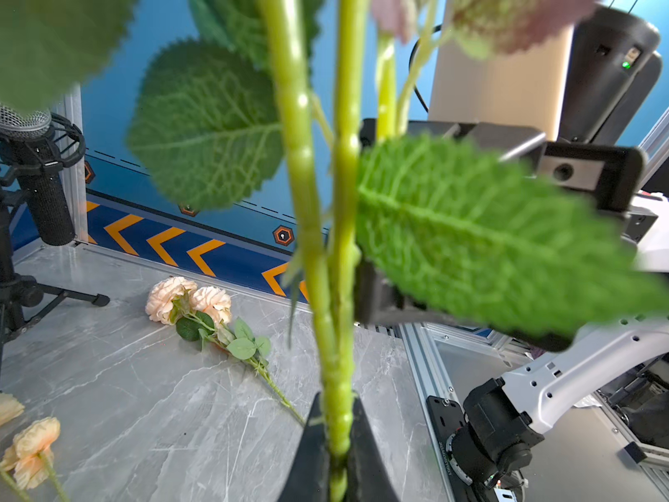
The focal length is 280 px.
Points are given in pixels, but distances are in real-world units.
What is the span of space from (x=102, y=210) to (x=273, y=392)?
493 mm

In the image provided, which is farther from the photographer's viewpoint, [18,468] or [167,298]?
[167,298]

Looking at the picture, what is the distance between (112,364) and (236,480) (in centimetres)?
21.9

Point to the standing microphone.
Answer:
(38, 174)

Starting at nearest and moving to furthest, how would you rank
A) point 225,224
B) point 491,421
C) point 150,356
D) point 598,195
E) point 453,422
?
point 598,195
point 491,421
point 150,356
point 453,422
point 225,224

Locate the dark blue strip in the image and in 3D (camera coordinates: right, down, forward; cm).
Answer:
[245, 252], at (-19.5, 0.2, 62.0)

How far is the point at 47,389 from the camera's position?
0.337 metres

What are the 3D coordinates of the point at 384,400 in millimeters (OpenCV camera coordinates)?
(86, 241, 486)

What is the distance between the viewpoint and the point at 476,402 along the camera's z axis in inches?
15.55

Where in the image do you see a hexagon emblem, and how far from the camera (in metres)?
(283,235), 0.601 metres

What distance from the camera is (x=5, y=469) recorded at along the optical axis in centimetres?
27.1

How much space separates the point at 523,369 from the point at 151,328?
0.546 m

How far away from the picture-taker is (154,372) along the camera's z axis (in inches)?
15.46

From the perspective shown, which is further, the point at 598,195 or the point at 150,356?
the point at 150,356

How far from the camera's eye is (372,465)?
65 millimetres

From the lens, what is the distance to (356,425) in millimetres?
76

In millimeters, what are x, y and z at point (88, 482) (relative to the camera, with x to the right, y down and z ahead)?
(-246, 217, 288)

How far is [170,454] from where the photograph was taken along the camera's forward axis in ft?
1.074

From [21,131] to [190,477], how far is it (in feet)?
1.290

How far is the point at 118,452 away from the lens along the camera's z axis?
0.314 m
